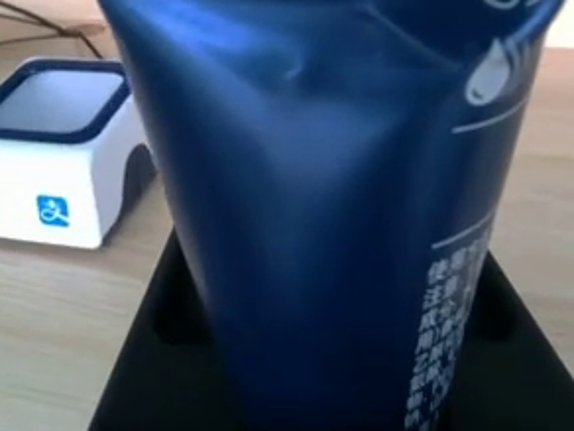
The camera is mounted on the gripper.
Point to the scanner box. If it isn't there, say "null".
(42,174)
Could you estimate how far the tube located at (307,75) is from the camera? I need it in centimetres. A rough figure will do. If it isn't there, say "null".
5 cm
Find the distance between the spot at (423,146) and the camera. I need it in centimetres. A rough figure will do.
5 cm
